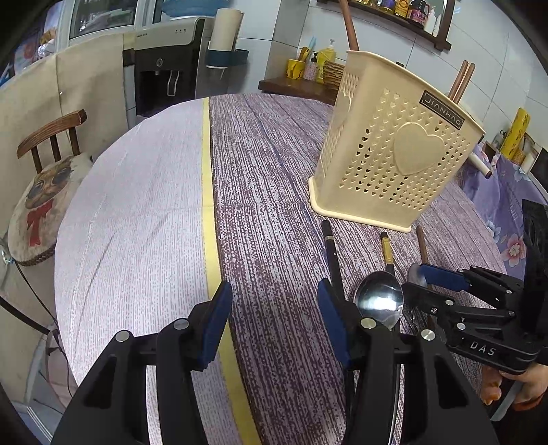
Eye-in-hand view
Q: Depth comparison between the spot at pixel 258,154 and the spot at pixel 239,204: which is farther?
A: The spot at pixel 258,154
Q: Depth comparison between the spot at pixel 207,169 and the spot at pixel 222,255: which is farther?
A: The spot at pixel 207,169
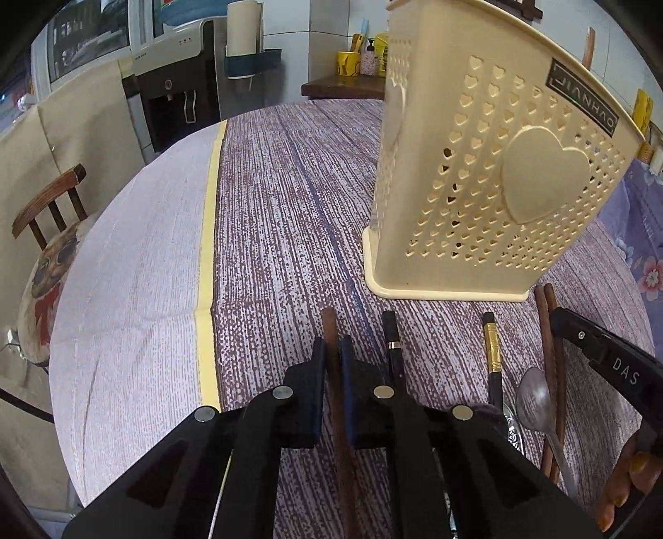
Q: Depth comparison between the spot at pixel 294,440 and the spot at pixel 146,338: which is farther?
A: The spot at pixel 146,338
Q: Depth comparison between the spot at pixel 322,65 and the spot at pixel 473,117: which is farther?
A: The spot at pixel 322,65
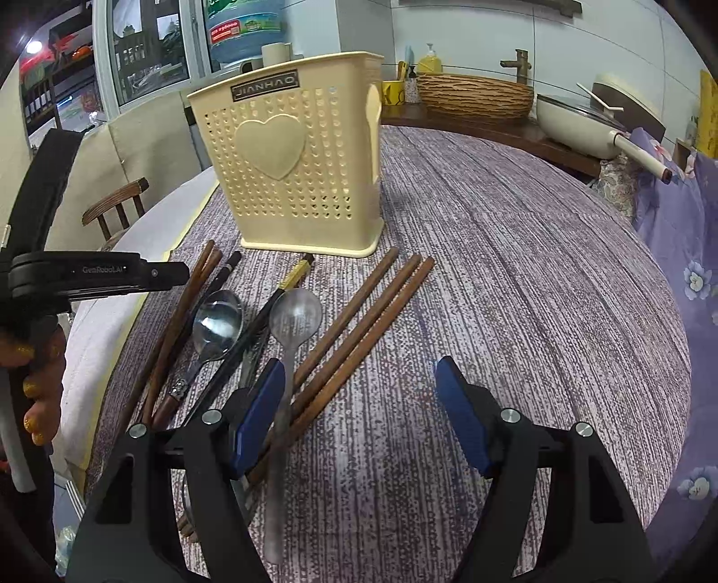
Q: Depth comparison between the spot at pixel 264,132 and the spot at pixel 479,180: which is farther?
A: The spot at pixel 479,180
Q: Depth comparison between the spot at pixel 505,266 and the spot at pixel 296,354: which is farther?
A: The spot at pixel 505,266
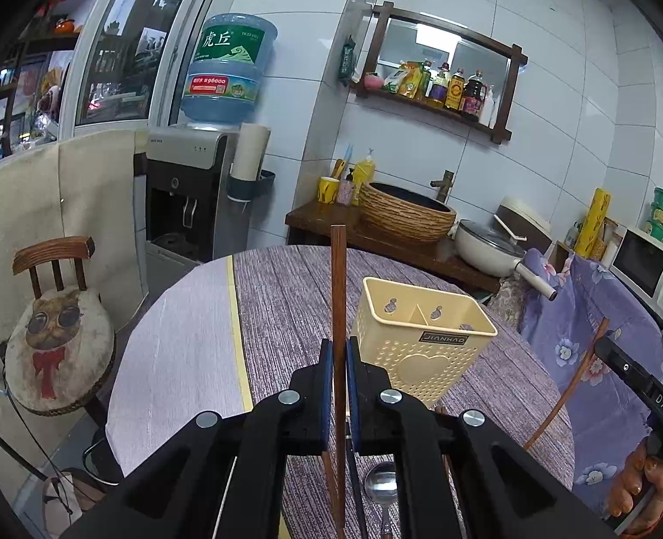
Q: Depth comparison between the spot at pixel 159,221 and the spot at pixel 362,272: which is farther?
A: The spot at pixel 159,221
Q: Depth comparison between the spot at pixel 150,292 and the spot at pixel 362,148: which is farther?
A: The spot at pixel 362,148
